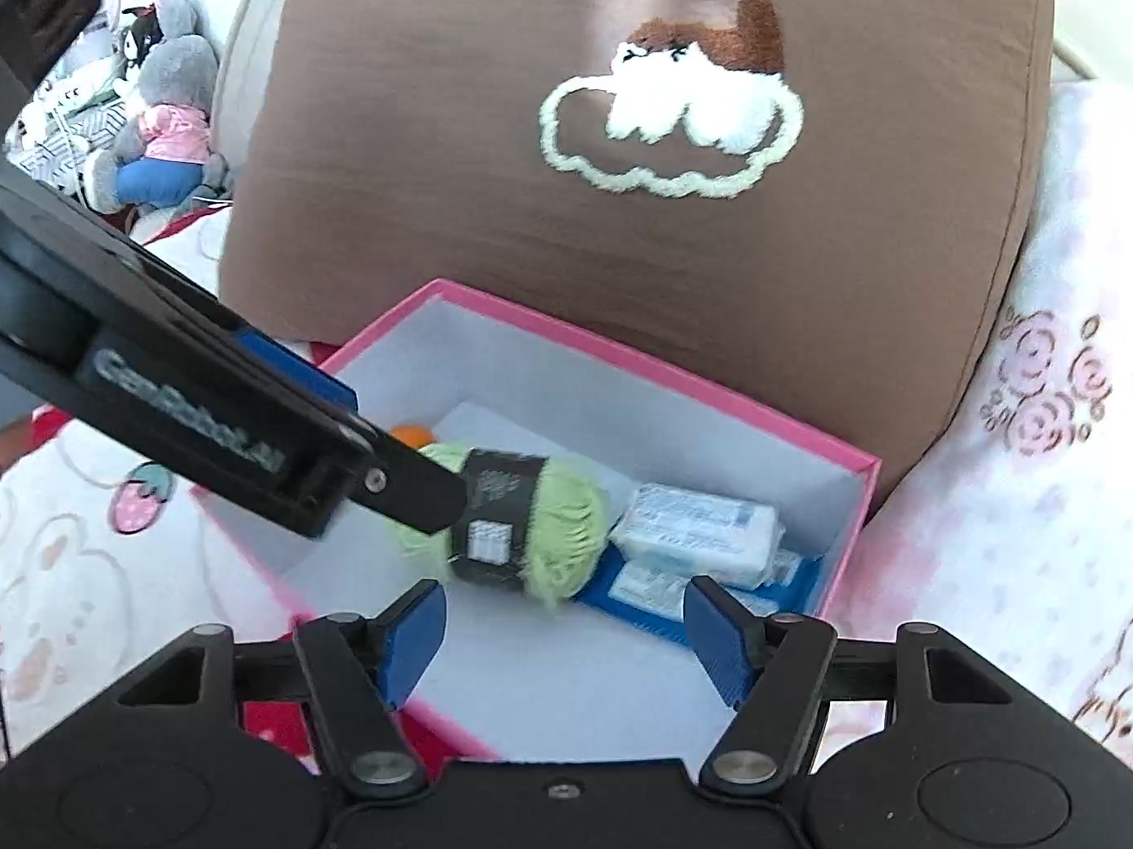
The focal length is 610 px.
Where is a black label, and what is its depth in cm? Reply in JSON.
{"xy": [488, 539], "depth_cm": 30.6}
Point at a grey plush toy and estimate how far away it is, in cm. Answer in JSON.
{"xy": [160, 163], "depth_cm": 80.5}
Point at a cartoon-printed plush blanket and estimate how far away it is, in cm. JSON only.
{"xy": [1057, 532], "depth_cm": 21.9}
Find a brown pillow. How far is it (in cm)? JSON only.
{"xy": [838, 277], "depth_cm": 26.3}
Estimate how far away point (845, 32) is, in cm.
20.9
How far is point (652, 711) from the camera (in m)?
0.300
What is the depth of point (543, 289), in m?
0.351
